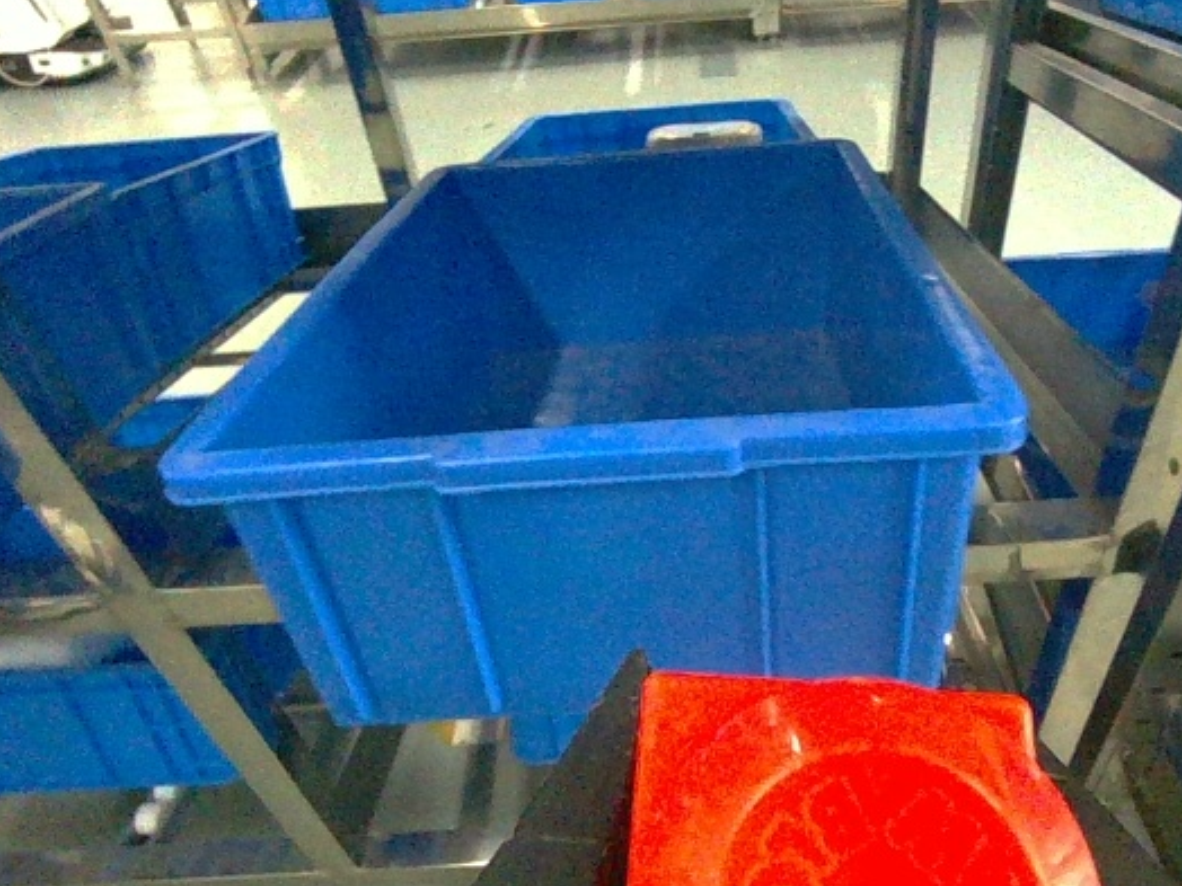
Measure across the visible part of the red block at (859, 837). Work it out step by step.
Physical size ≈ 3.4 cm
Opposite edges: (628, 837), (1083, 837)
Size in the image = 1083 - 628 = 455 px
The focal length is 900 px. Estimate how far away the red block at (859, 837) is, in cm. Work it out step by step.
Depth = focal length · physical size / size in the image = 900 · 3.4 / 455 = 6.7 cm
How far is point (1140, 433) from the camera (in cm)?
54.4
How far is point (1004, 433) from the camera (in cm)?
35.0
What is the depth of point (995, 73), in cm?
101.7
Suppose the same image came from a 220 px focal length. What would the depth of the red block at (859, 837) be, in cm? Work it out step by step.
Depth = focal length · physical size / size in the image = 220 · 3.4 / 455 = 1.6 cm
